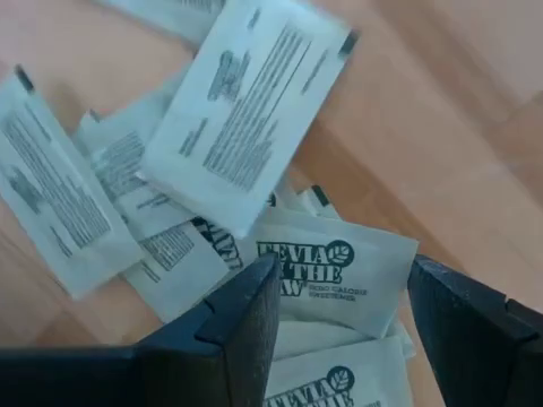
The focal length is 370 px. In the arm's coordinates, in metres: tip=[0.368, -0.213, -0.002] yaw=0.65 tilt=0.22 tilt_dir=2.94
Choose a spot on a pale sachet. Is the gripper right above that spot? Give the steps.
Pale sachet: at (15, 140)
Spot straight below the gripper: (349, 267)
Error right in the picture: about -0.103 m
Error up in the picture: about 0.037 m
Picture right, in the arm's axes = (cos(yaw), sin(yaw)) = (cos(0.65), sin(0.65)) = (0.796, 0.605)
Picture up, in the arm's axes = (-sin(yaw), cos(yaw)) = (-0.605, 0.796)
Move = error right * picture right + error up * picture up = -0.103 * (0.796, 0.605) + 0.037 * (-0.605, 0.796) = (-0.104, -0.033) m
Goal = tip + move = (0.368, -0.213) + (-0.104, -0.033) = (0.264, -0.246) m
Distance to move = sqrt((-0.104)^2 + (-0.033)^2) = 0.109 m
Lined up (within 0.02 m)? 0.109 >= 0.02, so no
